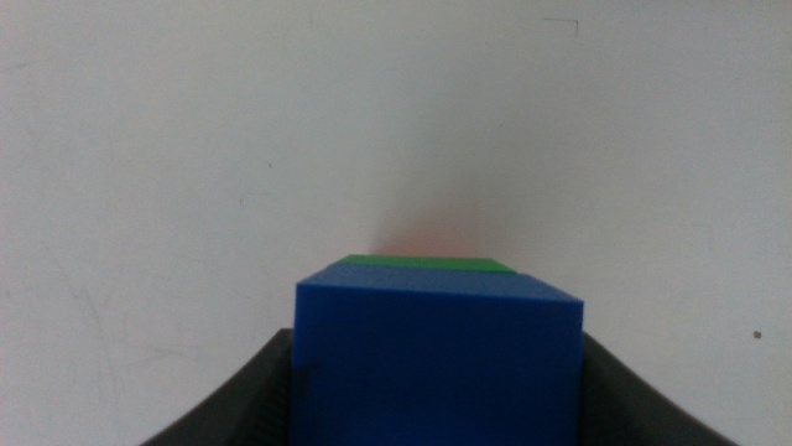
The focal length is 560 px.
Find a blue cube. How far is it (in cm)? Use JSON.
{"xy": [438, 353], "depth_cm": 10.1}
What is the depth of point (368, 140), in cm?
24.1
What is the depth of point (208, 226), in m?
0.240
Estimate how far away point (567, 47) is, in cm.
24.2
